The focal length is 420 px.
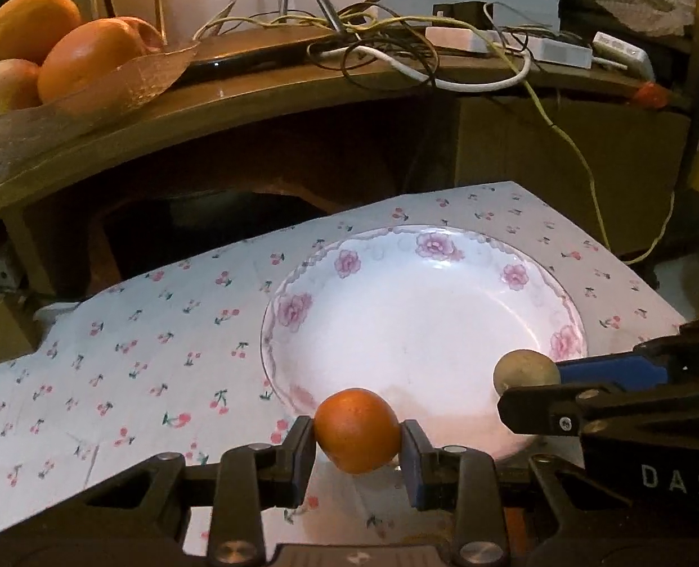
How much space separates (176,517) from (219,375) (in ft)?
0.592

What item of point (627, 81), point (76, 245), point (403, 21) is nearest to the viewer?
point (76, 245)

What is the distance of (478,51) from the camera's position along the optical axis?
0.466 metres

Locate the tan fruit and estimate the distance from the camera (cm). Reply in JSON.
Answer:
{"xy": [526, 371], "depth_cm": 15.0}

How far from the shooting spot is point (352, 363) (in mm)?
241

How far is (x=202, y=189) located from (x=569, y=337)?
325mm

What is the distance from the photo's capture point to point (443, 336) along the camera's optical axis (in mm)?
251

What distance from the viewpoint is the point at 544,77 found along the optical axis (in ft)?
1.216

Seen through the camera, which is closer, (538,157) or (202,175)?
(202,175)

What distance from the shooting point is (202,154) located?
388 millimetres

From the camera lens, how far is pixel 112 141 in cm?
25.1

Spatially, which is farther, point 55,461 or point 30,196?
point 30,196

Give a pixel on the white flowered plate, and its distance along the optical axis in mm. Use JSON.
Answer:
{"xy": [540, 289], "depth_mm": 248}

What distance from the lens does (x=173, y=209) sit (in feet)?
1.325

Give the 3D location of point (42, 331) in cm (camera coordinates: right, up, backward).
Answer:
(-26.6, -3.3, -28.9)

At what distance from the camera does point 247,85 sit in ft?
1.000

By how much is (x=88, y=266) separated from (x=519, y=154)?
45.0 centimetres

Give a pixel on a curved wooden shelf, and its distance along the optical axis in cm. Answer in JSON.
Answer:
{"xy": [270, 104], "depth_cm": 29.2}

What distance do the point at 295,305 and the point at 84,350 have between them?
0.566 feet

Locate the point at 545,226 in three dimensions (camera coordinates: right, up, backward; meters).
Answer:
(0.176, 0.055, -0.349)
